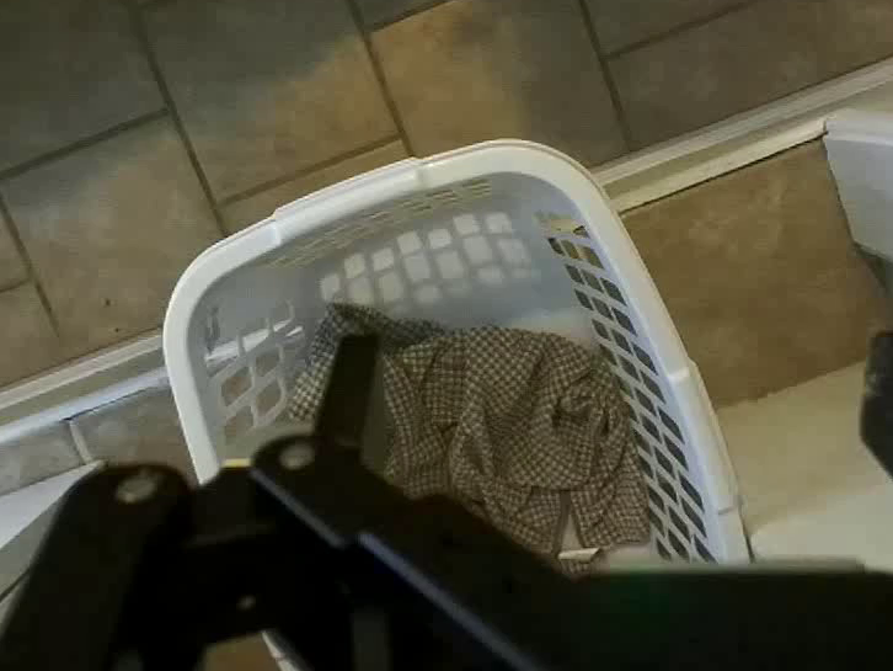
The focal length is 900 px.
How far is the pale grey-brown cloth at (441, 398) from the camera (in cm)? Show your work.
Actual size ≈ 37.8 cm
Endpoints: (310, 344), (639, 482)
Size in the image = √((639 - 310)² + (482 - 344)²) = 357 px
Depth = focal length × actual size / size in the image = 900 × 37.8 / 357 = 95.3 cm
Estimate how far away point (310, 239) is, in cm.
75.9
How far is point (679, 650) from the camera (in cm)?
8.0
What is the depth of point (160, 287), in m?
1.105
